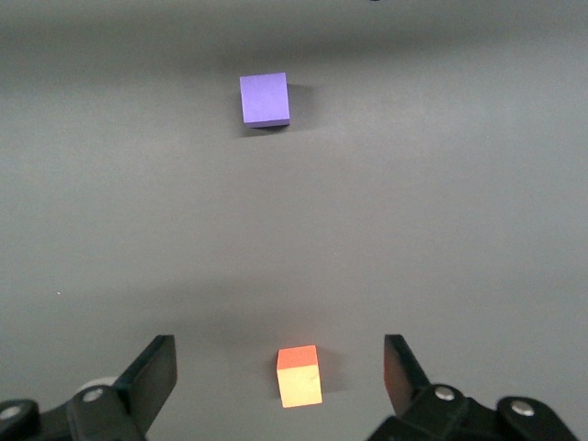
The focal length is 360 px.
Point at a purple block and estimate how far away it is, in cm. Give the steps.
Position in the image: (264, 92)
Edge pixels: (241, 102), (287, 98)
Span in pixels = √((287 − 241)² + (102 − 98)²) = 46 px
True span ≈ 6.1 cm
Distance = focal length × true span / span in pixels = 360 × 6.1 / 46 = 47.7 cm
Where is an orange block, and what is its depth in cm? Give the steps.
Position in the image: (299, 377)
Edge pixels: (294, 347), (302, 405)
Span in pixels = √((302 − 294)² + (405 − 347)²) = 59 px
True span ≈ 8.5 cm
Distance = focal length × true span / span in pixels = 360 × 8.5 / 59 = 51.9 cm
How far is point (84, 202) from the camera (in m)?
0.551
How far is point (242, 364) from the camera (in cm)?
58.5
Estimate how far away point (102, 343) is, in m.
0.582
